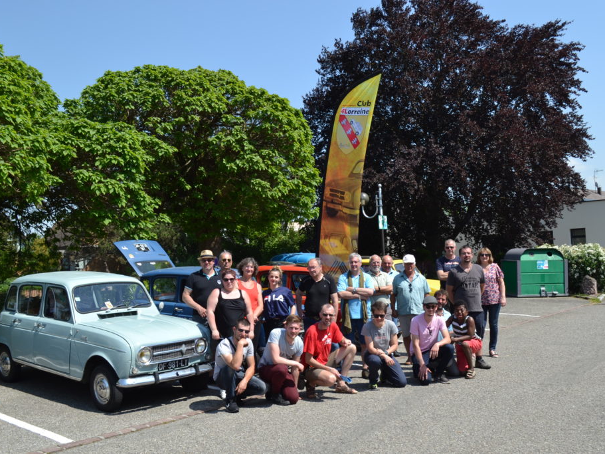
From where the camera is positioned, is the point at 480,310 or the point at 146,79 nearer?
the point at 480,310

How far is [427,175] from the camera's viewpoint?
81.1ft

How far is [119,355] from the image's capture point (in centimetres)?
672

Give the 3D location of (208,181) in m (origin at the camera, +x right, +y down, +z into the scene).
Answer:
(-3.94, -1.92, 24.04)

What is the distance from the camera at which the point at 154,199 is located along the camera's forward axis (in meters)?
18.9

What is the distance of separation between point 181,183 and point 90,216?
6.14 meters

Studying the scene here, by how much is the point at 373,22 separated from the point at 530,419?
23494 mm

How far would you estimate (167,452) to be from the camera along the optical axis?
5.35m

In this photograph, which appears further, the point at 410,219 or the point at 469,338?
the point at 410,219

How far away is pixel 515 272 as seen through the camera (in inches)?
763

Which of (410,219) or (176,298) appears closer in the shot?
(176,298)

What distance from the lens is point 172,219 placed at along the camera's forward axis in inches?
952

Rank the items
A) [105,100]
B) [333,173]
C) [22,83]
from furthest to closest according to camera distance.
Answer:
[105,100], [22,83], [333,173]

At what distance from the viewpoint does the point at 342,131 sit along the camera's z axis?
10.9 meters

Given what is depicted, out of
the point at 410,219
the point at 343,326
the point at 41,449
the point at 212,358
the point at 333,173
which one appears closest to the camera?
the point at 41,449

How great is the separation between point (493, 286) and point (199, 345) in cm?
484

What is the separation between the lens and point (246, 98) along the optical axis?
2367cm

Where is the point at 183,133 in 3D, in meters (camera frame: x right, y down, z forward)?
(-4.74, -3.71, 22.94)

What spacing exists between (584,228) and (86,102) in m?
30.2

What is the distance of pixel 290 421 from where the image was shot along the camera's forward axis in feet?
20.5

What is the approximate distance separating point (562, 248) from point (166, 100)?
1597cm

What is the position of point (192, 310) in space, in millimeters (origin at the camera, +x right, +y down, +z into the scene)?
(-1765, 1349, 9267)

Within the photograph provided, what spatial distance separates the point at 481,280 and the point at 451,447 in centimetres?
423
